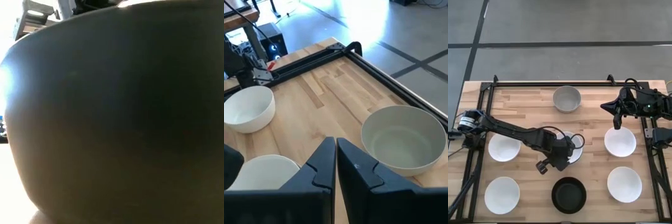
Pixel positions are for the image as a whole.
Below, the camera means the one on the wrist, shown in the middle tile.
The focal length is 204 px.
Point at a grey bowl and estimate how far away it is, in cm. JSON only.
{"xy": [404, 137], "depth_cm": 45.7}
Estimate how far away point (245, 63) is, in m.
0.62
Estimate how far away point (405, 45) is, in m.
2.36
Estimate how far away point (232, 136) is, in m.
0.57
